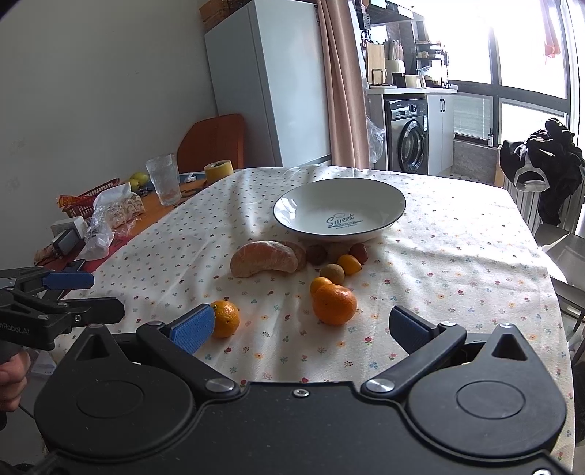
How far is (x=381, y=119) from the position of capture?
5.204 ft

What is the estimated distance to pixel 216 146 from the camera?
4.233 ft

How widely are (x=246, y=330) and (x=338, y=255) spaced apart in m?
0.146

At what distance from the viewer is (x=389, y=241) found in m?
0.370

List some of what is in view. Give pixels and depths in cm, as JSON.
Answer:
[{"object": "white bowl", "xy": [293, 205], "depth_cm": 46.0}, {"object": "flowered tablecloth", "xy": [457, 256], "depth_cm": 31.7}, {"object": "kumquat", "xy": [320, 284], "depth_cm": 28.5}, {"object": "peeled citrus wedge", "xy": [264, 258], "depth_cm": 34.1}, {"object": "larger mandarin", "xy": [335, 304], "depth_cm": 24.9}]

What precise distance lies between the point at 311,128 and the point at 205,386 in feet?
4.417

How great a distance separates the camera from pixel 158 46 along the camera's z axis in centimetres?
104.9

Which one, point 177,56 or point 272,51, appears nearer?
point 272,51

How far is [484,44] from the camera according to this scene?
165.3 centimetres

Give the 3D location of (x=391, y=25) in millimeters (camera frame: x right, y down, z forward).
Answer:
(973, -2325, 2124)

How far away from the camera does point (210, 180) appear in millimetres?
722

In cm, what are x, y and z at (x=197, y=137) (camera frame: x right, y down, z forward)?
(-56.2, -56.5, 134.0)

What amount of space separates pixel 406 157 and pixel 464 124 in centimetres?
119.3

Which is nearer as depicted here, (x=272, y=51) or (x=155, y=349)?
(x=155, y=349)

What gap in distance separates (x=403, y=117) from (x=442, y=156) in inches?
34.10

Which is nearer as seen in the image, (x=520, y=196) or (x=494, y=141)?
(x=520, y=196)

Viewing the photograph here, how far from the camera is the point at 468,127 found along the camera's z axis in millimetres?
2288

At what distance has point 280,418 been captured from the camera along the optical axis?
47 millimetres
